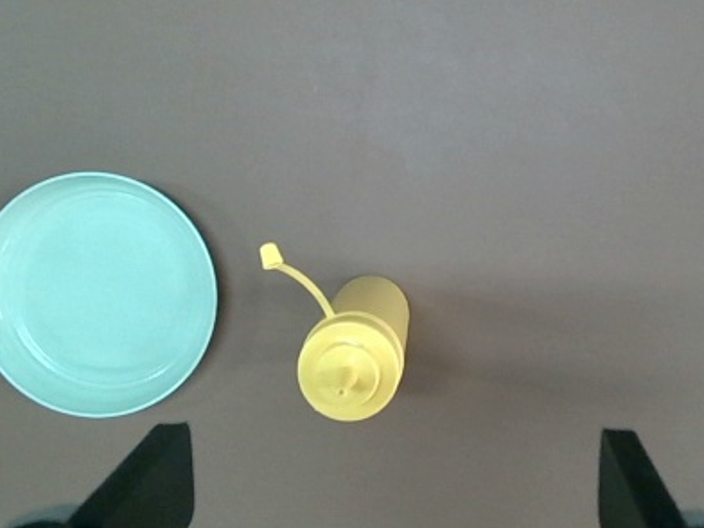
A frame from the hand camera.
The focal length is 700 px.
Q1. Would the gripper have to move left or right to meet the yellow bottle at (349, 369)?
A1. left

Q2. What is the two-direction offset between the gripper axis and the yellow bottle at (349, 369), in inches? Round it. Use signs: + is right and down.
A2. -2, 3

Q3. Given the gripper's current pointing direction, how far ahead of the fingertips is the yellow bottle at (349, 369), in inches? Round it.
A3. 9

